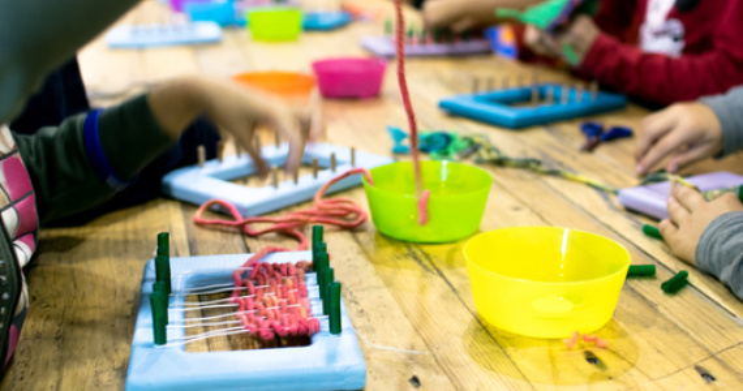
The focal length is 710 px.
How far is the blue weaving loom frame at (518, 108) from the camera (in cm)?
131.8
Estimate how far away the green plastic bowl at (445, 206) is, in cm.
81.4
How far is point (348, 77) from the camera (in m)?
1.402
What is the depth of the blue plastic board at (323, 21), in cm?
218.6
